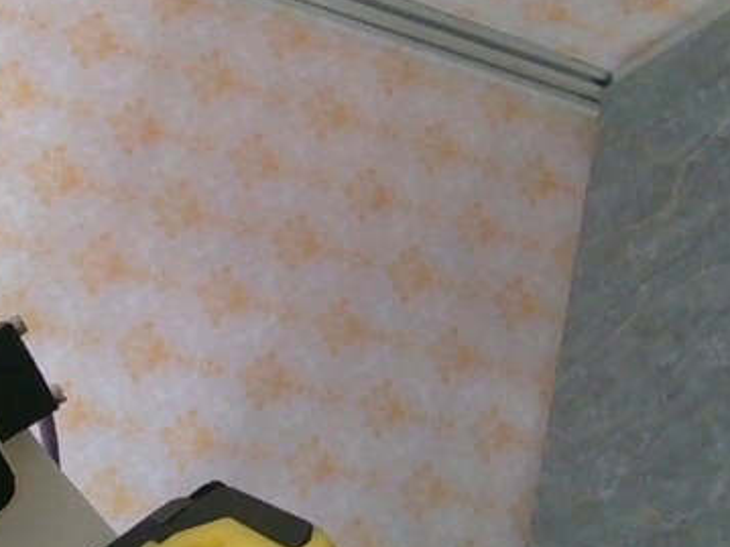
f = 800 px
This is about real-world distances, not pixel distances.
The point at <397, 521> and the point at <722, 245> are 39.8 cm apart.
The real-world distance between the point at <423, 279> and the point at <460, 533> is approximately 26.6 cm.
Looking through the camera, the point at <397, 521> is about 79.7 cm away.
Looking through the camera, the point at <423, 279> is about 84.7 cm away.
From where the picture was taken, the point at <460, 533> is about 81.5 cm away.
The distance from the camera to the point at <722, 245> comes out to 64.0 cm.
